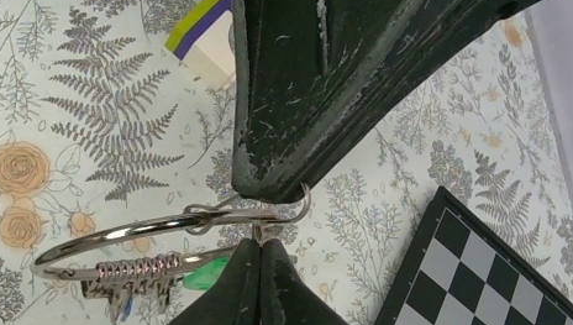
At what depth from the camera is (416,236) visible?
0.485m

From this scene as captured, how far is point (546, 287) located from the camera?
0.543 m

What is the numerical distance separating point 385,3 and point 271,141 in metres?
0.043

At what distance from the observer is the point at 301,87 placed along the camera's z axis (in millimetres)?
131

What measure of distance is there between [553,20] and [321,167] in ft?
2.268

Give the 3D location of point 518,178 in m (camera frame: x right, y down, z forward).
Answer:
(0.257, 0.018, 0.604)

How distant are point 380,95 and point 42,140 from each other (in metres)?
0.308

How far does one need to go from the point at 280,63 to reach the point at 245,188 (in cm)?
3.2

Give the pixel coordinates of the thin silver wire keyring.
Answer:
(130, 235)

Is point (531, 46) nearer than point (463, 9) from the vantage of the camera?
No

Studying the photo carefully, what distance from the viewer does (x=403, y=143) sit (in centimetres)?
53.6

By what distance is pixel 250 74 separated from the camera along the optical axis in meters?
0.134

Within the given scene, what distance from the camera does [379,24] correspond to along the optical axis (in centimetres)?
12.9

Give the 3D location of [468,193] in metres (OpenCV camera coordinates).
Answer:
(0.188, 0.032, 0.560)

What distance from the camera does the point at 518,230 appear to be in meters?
0.579

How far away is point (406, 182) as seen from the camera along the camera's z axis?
523mm

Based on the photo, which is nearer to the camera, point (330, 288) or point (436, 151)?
point (330, 288)

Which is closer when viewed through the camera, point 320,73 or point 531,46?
point 320,73
